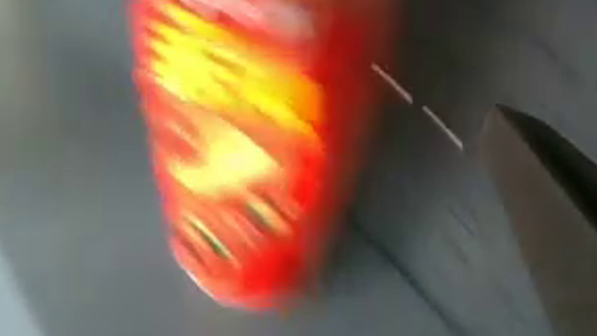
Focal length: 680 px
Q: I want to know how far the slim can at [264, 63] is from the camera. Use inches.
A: Around 7.7 inches
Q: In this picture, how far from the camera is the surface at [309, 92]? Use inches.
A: Around 8.2 inches
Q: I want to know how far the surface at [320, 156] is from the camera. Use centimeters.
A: Around 23.3 centimeters
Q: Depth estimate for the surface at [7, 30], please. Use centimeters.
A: Around 41.4 centimeters
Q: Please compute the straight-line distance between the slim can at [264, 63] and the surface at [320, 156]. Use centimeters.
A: Around 4.8 centimeters
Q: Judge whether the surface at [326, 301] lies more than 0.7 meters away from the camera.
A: No
